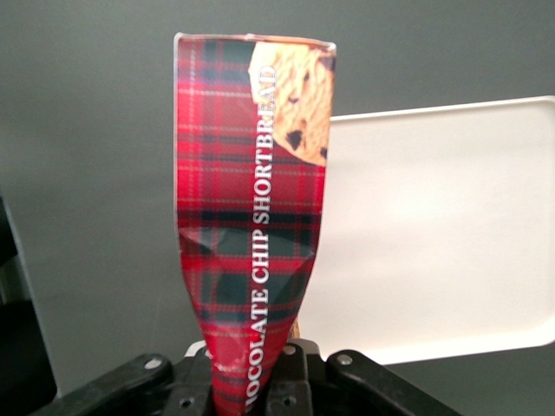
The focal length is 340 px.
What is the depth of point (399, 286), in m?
0.34
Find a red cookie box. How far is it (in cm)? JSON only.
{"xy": [251, 217], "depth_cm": 8.2}
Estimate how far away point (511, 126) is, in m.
0.32
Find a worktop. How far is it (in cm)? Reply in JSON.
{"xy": [87, 173], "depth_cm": 32.3}
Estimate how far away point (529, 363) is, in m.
0.37
